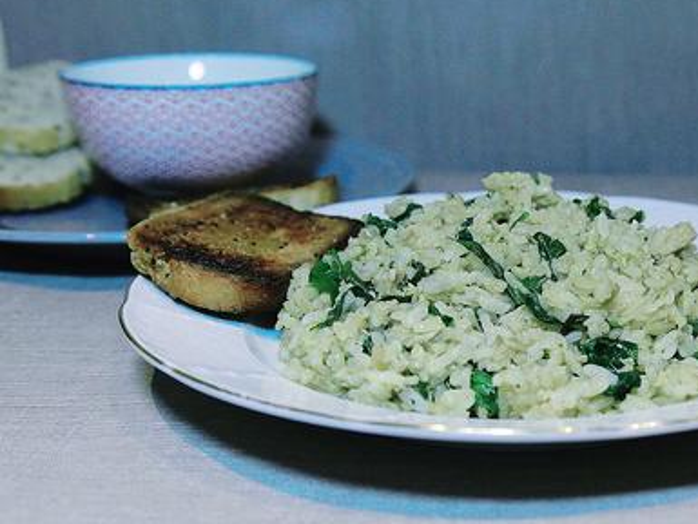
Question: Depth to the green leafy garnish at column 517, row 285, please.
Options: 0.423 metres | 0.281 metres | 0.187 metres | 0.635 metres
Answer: 0.635 metres

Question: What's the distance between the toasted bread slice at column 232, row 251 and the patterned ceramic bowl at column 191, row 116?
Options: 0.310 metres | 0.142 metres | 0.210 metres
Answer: 0.142 metres

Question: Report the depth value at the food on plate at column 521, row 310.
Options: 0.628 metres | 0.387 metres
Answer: 0.628 metres

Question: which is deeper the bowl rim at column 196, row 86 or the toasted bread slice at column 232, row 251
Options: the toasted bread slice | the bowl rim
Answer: the bowl rim

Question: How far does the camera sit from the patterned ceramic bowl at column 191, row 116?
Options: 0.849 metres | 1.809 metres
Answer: 0.849 metres

